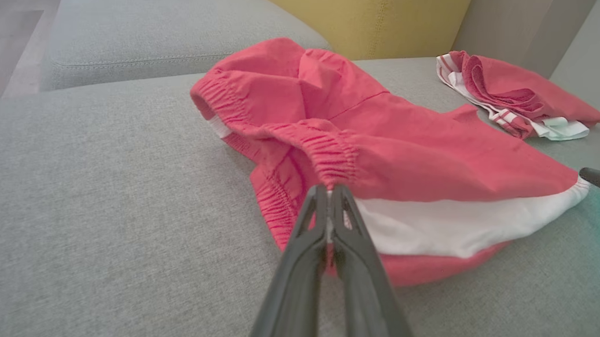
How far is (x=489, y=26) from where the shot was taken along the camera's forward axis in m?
0.660

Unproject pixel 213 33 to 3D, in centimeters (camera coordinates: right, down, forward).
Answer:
(-16.6, -26.1, 55.8)

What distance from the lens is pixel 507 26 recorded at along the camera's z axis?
2.056ft

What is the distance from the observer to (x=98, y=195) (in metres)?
0.195

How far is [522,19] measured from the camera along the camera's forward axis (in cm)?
59.5

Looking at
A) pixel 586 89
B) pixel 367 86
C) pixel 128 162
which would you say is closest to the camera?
pixel 128 162

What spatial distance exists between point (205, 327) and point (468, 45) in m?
0.866

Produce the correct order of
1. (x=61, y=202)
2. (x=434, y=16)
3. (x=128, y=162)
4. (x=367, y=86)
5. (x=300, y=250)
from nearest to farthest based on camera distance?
(x=300, y=250), (x=61, y=202), (x=128, y=162), (x=367, y=86), (x=434, y=16)

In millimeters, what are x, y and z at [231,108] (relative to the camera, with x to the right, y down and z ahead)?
(-42, -37, 179)

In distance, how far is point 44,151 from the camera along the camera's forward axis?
8.92 inches

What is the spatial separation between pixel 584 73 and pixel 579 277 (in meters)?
0.864

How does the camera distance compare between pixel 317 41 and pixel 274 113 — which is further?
pixel 317 41

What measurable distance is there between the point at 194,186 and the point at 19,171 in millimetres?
124

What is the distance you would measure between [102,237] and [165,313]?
0.208ft

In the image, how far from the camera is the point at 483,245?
0.507 ft

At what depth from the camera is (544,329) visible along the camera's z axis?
0.513 ft

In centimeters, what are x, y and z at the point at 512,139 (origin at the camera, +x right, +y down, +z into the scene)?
(22.6, -3.2, 27.7)

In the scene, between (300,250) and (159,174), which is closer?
(300,250)

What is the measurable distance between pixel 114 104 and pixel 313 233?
0.963 ft

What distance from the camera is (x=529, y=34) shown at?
0.591 metres

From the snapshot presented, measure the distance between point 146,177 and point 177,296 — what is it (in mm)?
95

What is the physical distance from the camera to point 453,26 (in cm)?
68.2

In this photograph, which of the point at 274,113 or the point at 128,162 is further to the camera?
the point at 128,162
